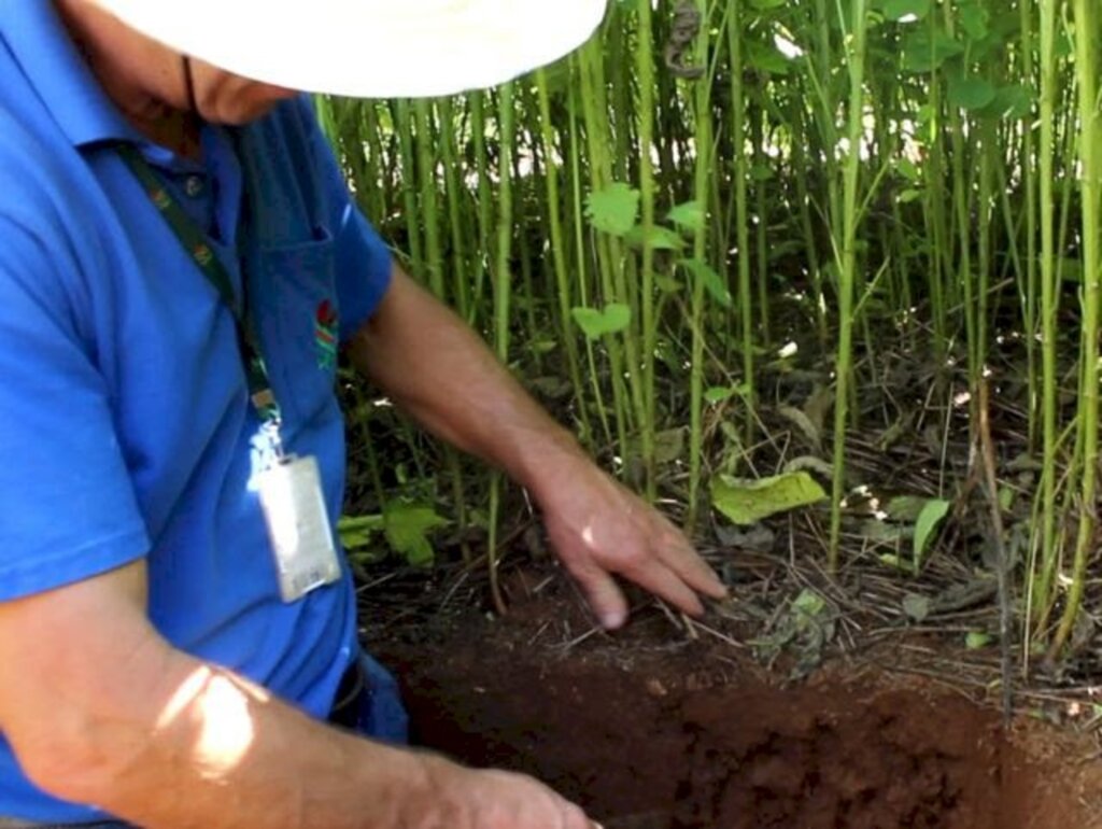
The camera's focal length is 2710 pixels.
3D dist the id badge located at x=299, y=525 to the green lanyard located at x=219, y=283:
0.2 metres
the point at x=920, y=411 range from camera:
2.6 metres
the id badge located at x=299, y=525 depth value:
2.0 metres
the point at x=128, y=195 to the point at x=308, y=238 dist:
0.3 metres
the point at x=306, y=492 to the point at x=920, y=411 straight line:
0.8 metres
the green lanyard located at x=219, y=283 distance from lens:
2.0 metres
